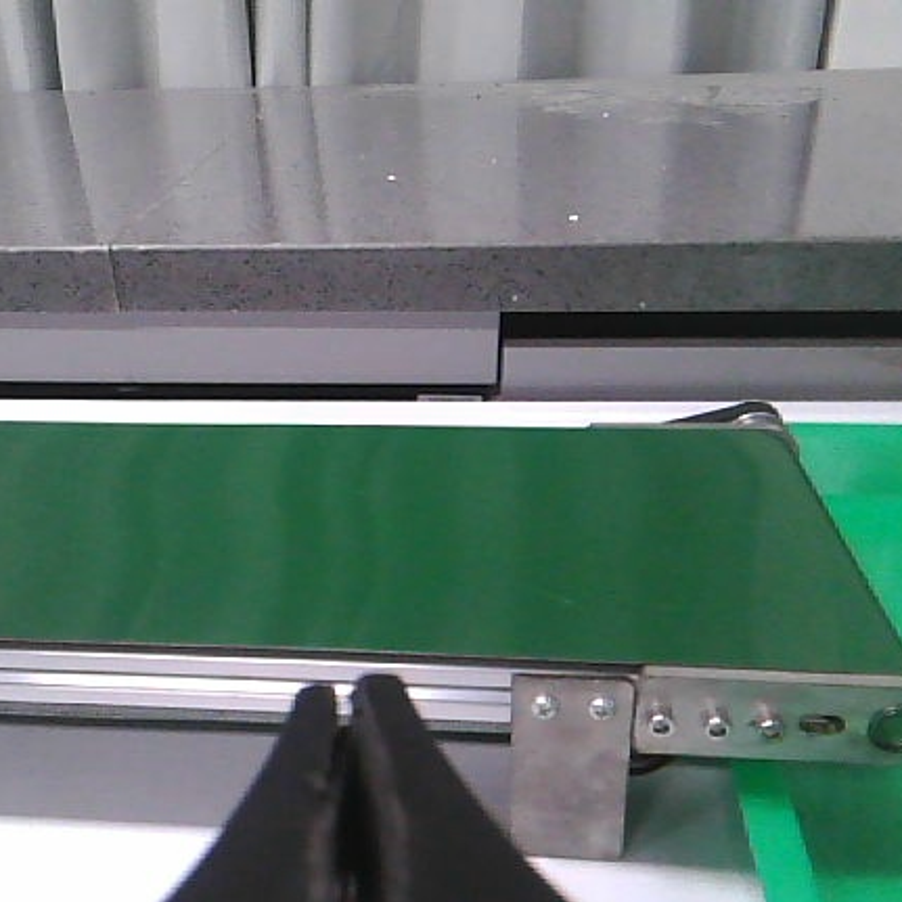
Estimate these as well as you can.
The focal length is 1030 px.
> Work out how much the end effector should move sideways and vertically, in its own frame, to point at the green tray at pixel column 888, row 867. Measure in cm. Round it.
Move the gripper 16 cm to the right and 14 cm down.
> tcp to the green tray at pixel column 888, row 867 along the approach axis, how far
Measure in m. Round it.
About 0.15 m along the axis.
